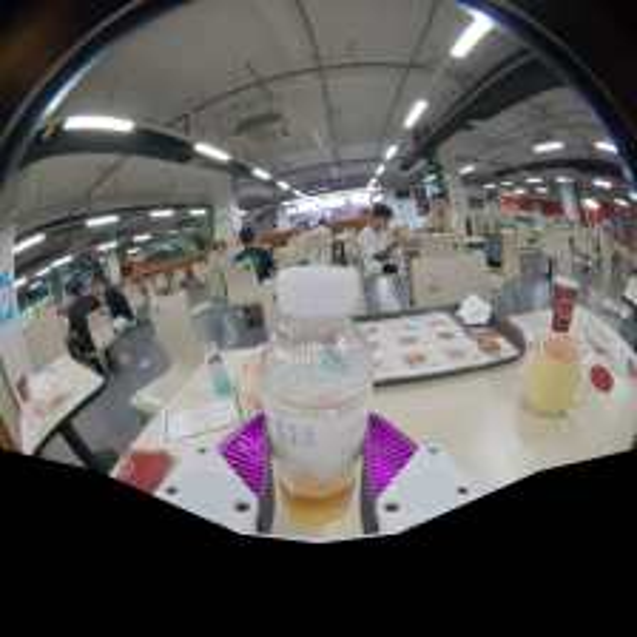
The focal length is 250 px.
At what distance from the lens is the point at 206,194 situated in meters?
6.96

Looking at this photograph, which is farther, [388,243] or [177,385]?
[388,243]

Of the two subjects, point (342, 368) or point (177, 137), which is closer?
point (342, 368)

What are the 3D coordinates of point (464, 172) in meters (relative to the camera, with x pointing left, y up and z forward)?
(-4.650, 4.638, 5.829)

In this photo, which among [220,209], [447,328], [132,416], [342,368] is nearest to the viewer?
[342,368]

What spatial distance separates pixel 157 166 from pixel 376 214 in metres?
5.21

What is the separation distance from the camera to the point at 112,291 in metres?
2.55

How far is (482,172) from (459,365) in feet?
28.86

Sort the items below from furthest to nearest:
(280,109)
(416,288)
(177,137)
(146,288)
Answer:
(146,288) > (280,109) > (177,137) > (416,288)

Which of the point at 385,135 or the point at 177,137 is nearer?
the point at 177,137

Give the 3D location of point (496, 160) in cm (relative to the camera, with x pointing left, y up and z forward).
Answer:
(-572.6, 507.0, 508.0)

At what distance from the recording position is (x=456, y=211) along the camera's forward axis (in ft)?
19.25

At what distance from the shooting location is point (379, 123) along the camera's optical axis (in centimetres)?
448.6

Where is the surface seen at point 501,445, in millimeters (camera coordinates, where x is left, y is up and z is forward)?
(-234, -163, 217)

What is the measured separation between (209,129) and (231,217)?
11.451 feet

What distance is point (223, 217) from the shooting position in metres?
6.82

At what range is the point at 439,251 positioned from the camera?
1657mm

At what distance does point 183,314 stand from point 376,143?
7195 mm

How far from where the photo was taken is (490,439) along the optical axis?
9.20 inches

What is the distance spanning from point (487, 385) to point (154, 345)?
3.96 meters

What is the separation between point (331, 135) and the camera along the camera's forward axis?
4.96 meters

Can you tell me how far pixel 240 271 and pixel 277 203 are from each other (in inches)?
239.32

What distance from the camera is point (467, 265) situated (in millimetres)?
764
